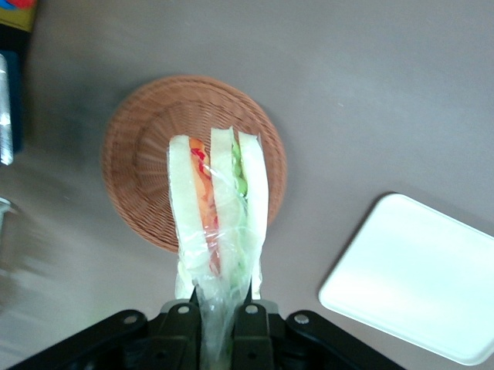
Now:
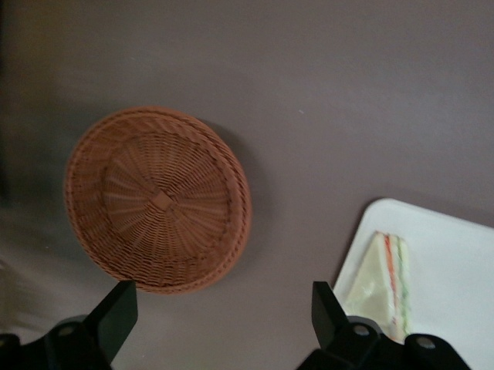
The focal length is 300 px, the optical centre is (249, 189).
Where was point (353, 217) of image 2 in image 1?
[366, 206]
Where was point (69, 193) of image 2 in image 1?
[108, 149]
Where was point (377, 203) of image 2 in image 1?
[389, 196]
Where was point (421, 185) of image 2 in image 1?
[429, 186]
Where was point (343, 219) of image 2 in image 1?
[358, 206]
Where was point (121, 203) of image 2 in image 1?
[154, 165]
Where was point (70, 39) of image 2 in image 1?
out of view
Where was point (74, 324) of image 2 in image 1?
on the gripper
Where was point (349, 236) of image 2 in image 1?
[359, 221]
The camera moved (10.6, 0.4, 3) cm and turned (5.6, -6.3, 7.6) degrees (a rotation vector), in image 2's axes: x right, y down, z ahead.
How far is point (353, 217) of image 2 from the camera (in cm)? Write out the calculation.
Match in image 1: (366, 206)
Lens distortion: small
Without the rotation = (366, 206) rotated by (-5.6, 6.3, -7.6) degrees = (410, 218)
Disparity in x = 410 − 353 = 57 px
Pixels from centre = 410 − 249 = 161 px
Depth = (focal length × move right − pixels from centre × move ahead) / disparity = (300 × 10.6 − 161 × 3) / 57 = (3180 − 483) / 57 = 2697 / 57 = 47.3 cm
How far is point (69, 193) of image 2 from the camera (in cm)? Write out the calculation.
Match in image 1: (108, 149)
Lens distortion: small
Without the rotation = (108, 149) rotated by (-5.6, 6.3, -7.6) degrees = (145, 195)
Disparity in x = 145 − 69 = 76 px
Pixels from centre = 145 − 249 = -104 px
Depth = (focal length × move right − pixels from centre × move ahead) / disparity = (300 × 10.6 − (-104) × 3) / 76 = (3180 − (-312)) / 76 = 3492 / 76 = 45.9 cm
